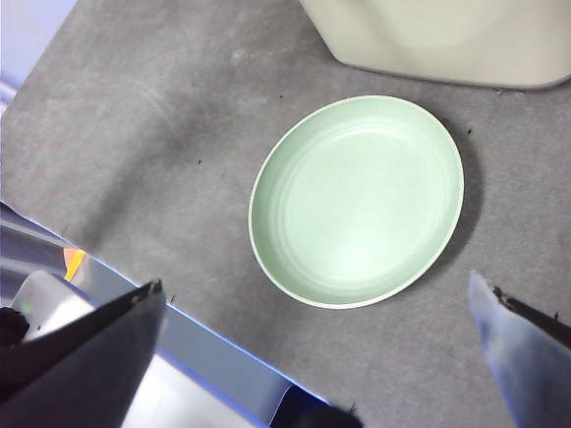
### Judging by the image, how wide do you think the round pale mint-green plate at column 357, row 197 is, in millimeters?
I'd put it at 195 mm.

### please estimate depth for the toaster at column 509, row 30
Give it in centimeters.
The camera is 30.4 cm from the toaster at column 509, row 30.

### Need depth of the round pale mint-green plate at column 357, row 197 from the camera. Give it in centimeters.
Roughly 39.9 cm.

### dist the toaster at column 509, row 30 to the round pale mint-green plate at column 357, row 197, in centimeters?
Somewhere around 17.6 cm.

